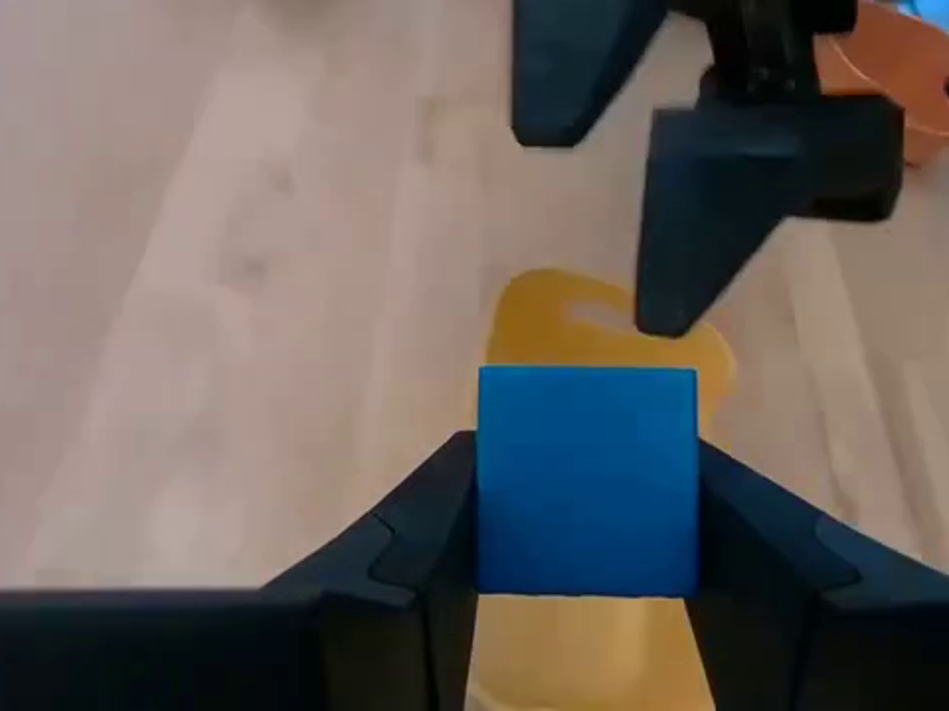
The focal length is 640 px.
How far is the yellow bin at column 605, row 332 from the end effector fingertips?
1. 16.6 cm 2. 50.6 cm 3. 29.0 cm
1

How far is the blue cube at column 586, row 480 from the end effector fingertips?
1. 2.7 cm 2. 4.4 cm 3. 7.4 cm 4. 1.6 cm
1

